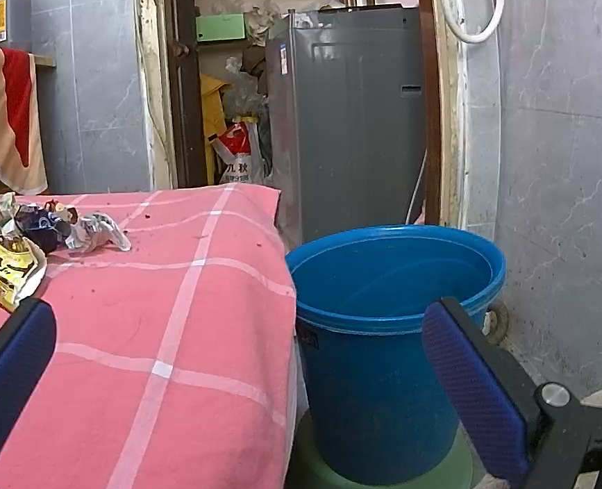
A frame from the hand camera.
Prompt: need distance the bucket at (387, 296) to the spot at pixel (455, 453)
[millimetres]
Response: 260 mm

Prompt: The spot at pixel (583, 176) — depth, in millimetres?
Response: 695 mm

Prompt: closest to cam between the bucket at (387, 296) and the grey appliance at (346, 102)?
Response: the bucket

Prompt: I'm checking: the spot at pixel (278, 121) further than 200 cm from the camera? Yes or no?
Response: no

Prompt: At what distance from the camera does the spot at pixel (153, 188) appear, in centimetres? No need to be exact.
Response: 92 cm

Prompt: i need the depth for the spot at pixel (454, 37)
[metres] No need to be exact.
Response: 0.90 m

